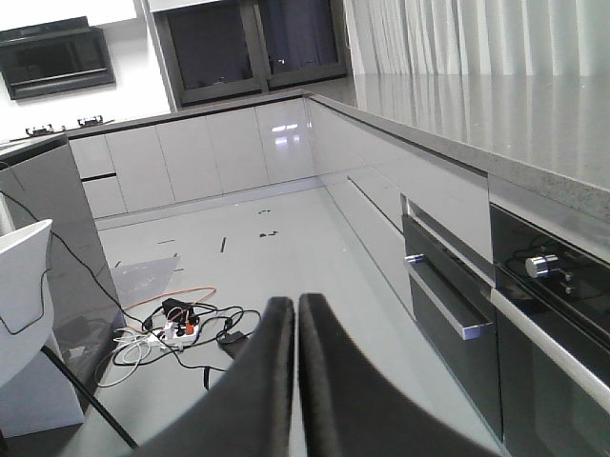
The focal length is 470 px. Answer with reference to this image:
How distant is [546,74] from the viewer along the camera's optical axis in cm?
166.6

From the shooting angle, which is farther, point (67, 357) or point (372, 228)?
point (372, 228)

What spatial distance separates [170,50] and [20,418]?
3315 mm

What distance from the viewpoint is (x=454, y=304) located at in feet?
3.888

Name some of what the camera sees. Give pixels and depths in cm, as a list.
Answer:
- grey floor (286, 238): 296.4 cm

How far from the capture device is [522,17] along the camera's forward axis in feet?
5.693

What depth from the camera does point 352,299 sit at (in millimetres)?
2083

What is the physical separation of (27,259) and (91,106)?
3.355m

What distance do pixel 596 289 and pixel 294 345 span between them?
0.681m

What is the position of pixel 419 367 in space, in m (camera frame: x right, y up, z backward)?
(0.418, -0.529, -1.578)

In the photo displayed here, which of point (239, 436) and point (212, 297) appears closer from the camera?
point (239, 436)

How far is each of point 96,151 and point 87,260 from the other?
203.0cm

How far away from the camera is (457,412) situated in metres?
1.362

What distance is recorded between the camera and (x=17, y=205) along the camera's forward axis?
4.854ft

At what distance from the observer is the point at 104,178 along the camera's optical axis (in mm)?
3756

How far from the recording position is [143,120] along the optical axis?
367.0cm

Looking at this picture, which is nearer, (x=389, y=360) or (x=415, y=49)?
(x=389, y=360)

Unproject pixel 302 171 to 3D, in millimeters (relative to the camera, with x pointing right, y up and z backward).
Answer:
(68, 309, -3930)
